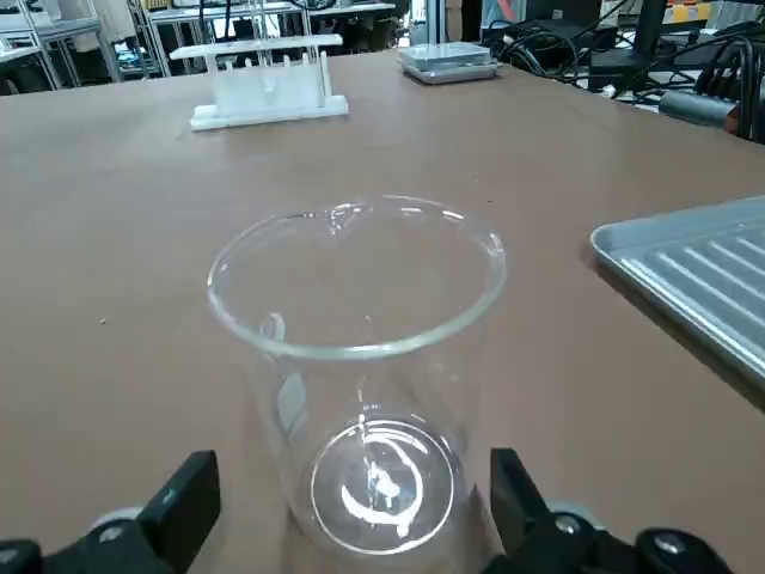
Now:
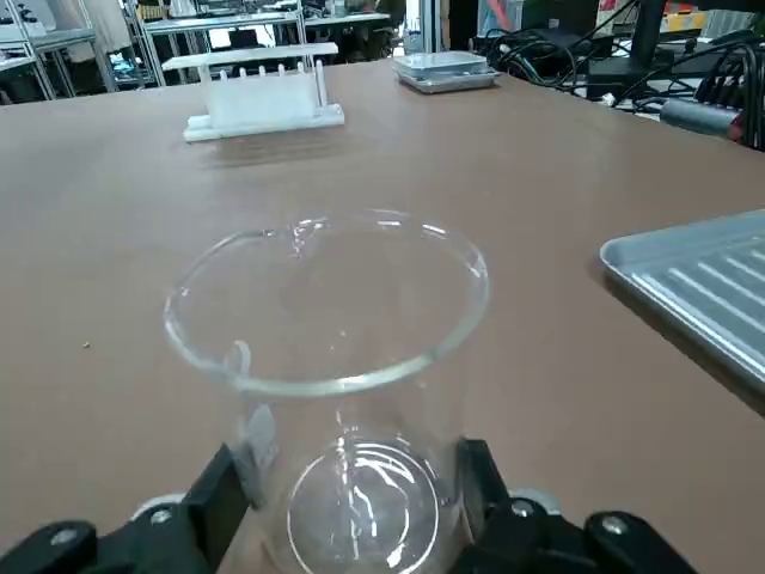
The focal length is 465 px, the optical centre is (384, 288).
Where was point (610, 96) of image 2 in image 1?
[611, 87]
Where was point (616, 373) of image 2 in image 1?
[600, 349]
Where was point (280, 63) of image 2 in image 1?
[285, 54]
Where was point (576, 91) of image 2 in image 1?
[578, 82]
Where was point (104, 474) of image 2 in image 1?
[123, 435]
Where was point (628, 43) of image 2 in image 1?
[631, 35]
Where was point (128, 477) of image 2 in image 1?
[145, 438]
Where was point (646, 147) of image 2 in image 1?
[643, 138]
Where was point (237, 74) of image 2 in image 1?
[242, 65]
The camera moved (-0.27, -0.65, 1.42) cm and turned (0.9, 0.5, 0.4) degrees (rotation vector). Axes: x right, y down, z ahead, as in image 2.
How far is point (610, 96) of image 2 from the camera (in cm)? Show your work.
In image 1: (611, 87)
Lens distortion: small
Corrected for the turn = (611, 87) rotated by (-0.9, -0.5, -0.4) degrees = (603, 95)
Shift in x = 603 - 610 = -7 px, too small to triangulate
Depth ~ 68.6 cm
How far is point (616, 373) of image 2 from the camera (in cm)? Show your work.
In image 1: (600, 349)
Lens distortion: small
Corrected for the turn = (600, 349) rotated by (-0.9, -0.5, -0.4) degrees = (596, 355)
Shift in x = 596 - 616 = -20 px
Pixels from centre = 596 - 384 = 212 px
Depth = (focal length * move right - pixels from centre * move ahead) / shift = (465 * (-0.27) - 212 * 1.42) / (-20) = (-125.55 - 301.04) / (-20) = -426.59 / (-20) = 21.3 cm
